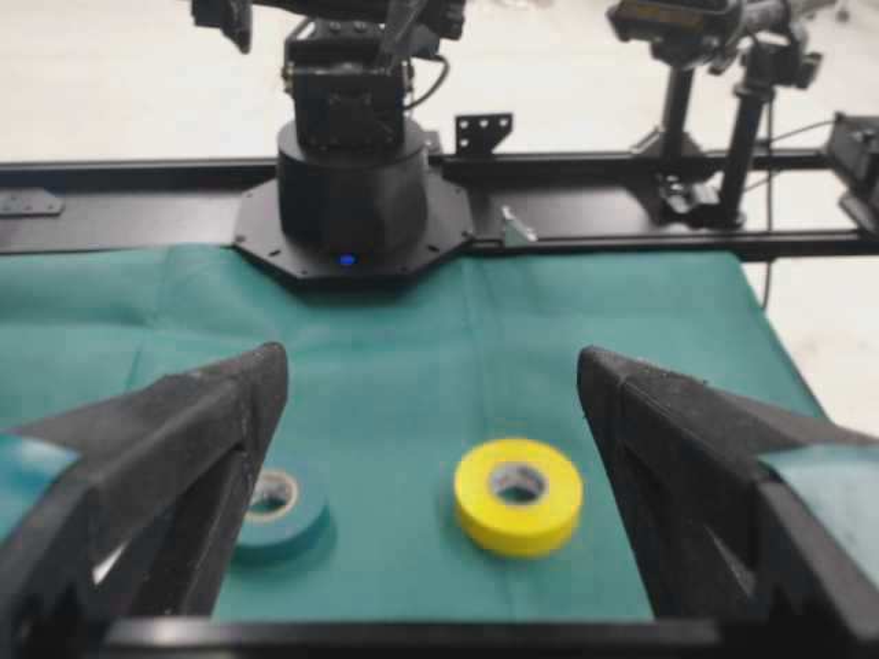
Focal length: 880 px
Camera-to-yellow tape roll near (517, 486) range (millimeters)?
Answer:
533 millimeters.
Camera-to-blue roll near (284, 518) range (millimeters)?
Answer:
499 millimeters.
What's the as-the-crow-flies distance from the blue roll near (284, 518) to the yellow tape roll near (517, 486) (millimeters)?
Answer:
It's about 140 millimeters.
